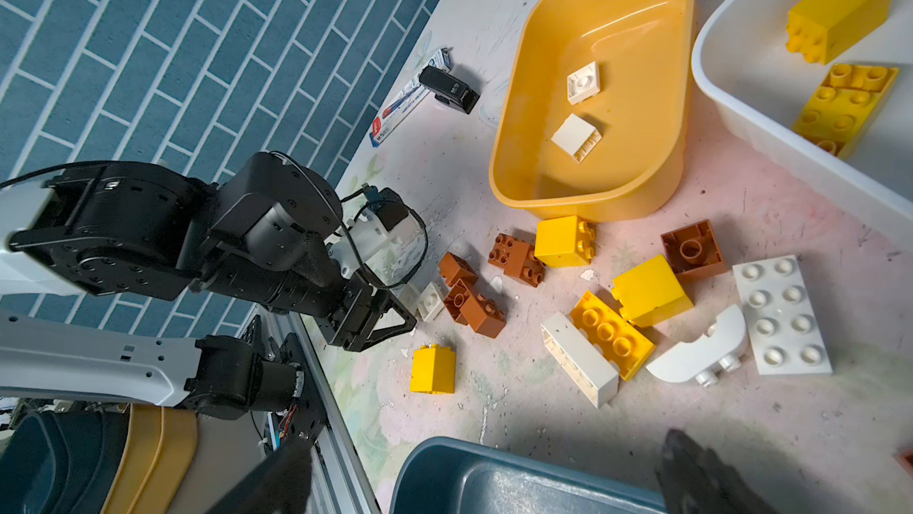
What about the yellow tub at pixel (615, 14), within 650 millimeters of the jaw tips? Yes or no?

Yes

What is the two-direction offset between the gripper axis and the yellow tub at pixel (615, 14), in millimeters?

Right by 150 millimeters; up by 124 millimeters

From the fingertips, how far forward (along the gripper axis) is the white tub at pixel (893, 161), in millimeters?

145 millimeters

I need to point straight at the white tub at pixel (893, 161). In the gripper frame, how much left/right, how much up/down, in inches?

Right by 9.8 inches; up by 1.4 inches

